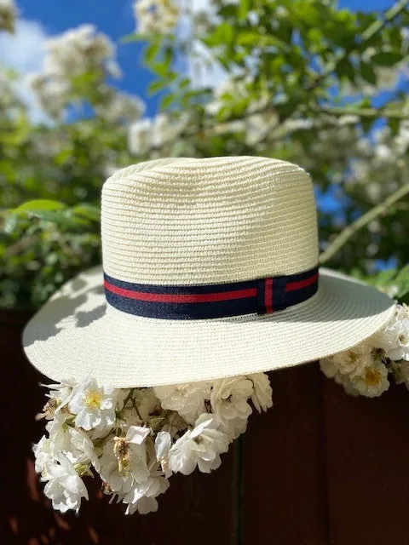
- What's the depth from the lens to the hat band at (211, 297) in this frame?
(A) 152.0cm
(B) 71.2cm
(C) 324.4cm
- (B)
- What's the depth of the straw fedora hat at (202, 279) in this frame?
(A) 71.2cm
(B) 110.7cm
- (A)
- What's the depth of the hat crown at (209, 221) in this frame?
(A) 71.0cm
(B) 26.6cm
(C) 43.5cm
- (A)
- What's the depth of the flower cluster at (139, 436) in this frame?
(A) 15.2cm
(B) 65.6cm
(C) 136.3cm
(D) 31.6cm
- (B)
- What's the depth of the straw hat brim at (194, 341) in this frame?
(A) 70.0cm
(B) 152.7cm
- (A)
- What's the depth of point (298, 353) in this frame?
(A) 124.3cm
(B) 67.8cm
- (B)
